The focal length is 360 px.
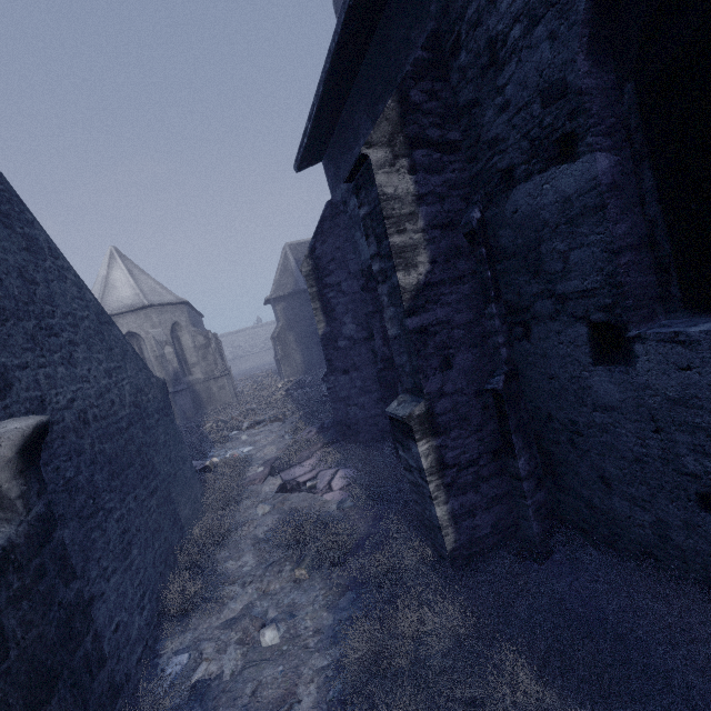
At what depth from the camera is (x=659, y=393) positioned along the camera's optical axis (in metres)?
2.83

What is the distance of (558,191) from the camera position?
124 inches

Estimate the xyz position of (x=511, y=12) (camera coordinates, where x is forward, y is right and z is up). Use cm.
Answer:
(308, 135, 297)

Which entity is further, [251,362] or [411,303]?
[251,362]

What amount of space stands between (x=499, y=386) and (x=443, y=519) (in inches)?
64.0

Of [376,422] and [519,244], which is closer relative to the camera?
[519,244]

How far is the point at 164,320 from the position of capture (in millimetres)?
21891

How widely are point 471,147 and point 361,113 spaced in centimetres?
299

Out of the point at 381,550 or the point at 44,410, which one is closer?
the point at 44,410

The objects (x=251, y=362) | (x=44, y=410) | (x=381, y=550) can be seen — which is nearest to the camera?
(x=44, y=410)

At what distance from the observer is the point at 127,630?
414 centimetres

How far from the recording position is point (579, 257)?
123 inches

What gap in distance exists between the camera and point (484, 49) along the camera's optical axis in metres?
3.43

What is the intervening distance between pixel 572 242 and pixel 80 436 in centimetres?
580

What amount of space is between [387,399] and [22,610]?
600cm

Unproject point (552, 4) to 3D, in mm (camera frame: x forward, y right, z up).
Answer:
(2760, 1531, 2721)

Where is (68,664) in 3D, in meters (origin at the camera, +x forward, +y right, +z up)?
(2.77, -2.24, -2.41)

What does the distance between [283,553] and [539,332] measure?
4612 millimetres

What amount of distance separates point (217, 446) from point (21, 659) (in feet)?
40.4

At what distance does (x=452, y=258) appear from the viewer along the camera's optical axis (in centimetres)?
402

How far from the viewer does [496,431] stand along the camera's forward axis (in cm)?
419

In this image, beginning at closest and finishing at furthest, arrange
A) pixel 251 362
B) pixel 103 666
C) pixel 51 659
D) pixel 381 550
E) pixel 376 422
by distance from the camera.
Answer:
pixel 51 659
pixel 103 666
pixel 381 550
pixel 376 422
pixel 251 362

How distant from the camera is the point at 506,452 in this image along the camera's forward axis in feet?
13.8
